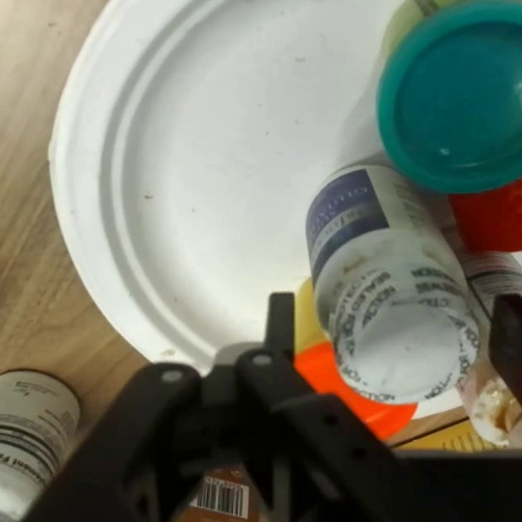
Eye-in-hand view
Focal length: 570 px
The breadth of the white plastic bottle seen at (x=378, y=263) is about 4.3 centimetres.
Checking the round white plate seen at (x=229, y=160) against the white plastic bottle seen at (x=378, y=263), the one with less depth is the white plastic bottle.
